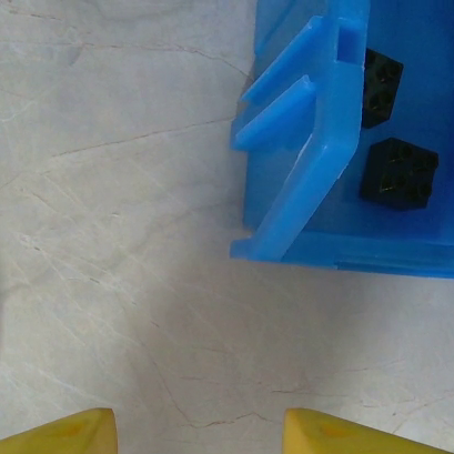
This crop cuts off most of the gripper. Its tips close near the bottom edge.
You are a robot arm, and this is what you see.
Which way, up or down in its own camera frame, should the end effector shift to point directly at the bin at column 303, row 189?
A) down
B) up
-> B) up
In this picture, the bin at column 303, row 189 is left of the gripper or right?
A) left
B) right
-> B) right
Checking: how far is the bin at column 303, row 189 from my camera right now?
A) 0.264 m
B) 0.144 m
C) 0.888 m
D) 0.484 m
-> B) 0.144 m
